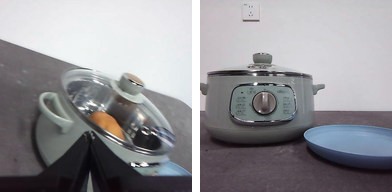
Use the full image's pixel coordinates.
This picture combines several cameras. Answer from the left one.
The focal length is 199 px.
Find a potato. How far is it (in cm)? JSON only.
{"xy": [107, 123], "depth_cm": 36.3}
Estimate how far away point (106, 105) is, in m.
0.46
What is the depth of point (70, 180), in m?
0.07
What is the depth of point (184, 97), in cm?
118.1
